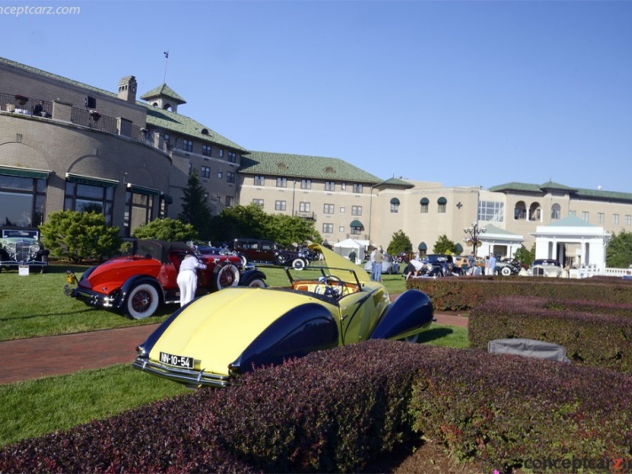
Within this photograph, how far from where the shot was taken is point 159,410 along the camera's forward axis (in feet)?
10.1

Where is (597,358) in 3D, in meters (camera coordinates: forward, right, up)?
(7.41, 4.06, -1.75)

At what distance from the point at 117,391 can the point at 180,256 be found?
237 inches

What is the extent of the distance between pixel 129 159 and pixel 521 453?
27.9 meters

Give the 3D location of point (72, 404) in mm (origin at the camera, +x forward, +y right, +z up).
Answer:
(5429, -2548, -1750)

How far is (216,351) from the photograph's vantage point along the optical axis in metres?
4.90

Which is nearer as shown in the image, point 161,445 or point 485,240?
point 161,445

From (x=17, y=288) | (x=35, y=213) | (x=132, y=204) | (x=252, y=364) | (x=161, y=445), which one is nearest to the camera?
(x=161, y=445)

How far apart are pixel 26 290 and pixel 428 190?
59361mm

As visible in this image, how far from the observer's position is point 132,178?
2881 centimetres

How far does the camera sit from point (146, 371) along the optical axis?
205 inches

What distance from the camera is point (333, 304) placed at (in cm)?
606

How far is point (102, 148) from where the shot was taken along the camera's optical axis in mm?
26518

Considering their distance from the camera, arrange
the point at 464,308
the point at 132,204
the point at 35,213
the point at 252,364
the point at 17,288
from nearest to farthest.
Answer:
the point at 252,364 < the point at 17,288 < the point at 464,308 < the point at 35,213 < the point at 132,204

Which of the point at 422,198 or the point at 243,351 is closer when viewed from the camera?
the point at 243,351

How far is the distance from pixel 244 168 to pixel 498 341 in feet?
204

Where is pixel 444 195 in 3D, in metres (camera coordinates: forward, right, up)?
(65.73, 16.36, 5.26)

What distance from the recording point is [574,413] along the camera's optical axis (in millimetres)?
3623

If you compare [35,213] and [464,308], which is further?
[35,213]

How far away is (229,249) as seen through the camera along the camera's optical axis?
2928 centimetres

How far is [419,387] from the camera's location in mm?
4399

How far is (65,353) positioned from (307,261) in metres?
24.6

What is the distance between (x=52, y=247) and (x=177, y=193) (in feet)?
96.1
